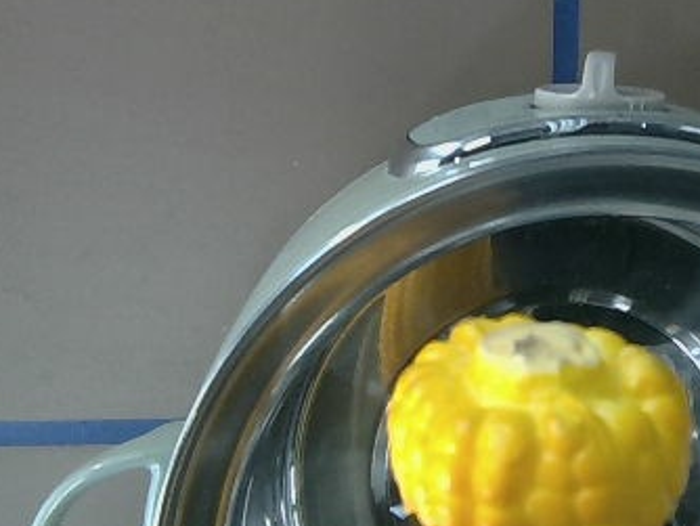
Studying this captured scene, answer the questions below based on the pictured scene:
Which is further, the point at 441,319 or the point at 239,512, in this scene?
the point at 441,319

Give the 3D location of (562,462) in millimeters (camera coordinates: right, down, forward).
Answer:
(30, 28, 136)

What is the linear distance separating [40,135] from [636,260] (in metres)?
0.23

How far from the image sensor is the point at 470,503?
0.14 m

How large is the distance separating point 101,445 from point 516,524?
0.29 meters

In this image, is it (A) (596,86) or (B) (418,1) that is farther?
(B) (418,1)

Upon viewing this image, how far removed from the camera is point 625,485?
13.6 centimetres

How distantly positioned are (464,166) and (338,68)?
14.2 centimetres

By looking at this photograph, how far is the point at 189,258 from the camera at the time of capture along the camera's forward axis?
1.252 ft

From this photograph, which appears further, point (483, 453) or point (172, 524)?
point (172, 524)

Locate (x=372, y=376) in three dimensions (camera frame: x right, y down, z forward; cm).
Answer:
(0.8, 3.8, 32.8)

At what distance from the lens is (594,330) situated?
151 mm

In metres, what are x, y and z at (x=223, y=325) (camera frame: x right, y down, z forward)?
(-0.048, 0.024, 0.385)

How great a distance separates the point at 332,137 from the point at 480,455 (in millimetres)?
245

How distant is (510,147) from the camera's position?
9.28 inches

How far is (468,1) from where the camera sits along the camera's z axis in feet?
1.17

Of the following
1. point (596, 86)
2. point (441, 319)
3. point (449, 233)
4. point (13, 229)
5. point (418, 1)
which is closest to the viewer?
point (449, 233)

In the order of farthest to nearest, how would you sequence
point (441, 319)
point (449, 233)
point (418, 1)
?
1. point (418, 1)
2. point (441, 319)
3. point (449, 233)

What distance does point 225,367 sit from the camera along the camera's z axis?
0.801ft

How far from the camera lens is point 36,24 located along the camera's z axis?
372 millimetres

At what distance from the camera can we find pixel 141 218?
381mm

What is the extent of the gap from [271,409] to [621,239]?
135 mm

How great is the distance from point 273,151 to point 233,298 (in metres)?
0.06
